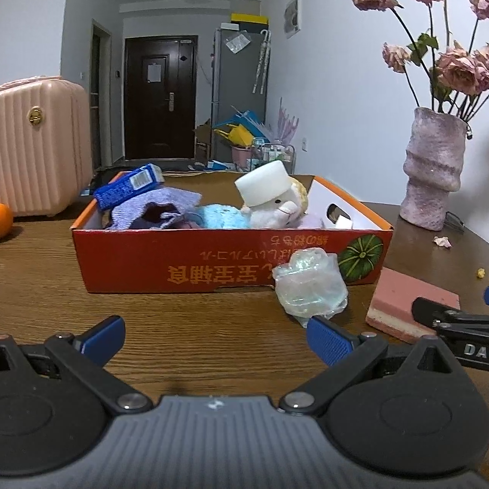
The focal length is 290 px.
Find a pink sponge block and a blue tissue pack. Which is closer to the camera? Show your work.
Pink sponge block: at (397, 290), depth ≈ 23.5 cm
Blue tissue pack: at (129, 181), depth ≈ 29.4 cm
Comparison: 23.5 < 29.4
Closer: pink sponge block
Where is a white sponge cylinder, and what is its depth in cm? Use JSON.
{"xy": [262, 183], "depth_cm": 30.1}
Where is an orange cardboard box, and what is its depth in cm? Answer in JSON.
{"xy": [218, 260], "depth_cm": 26.2}
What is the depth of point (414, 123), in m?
0.439
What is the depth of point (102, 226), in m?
0.312
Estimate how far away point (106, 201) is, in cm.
29.8
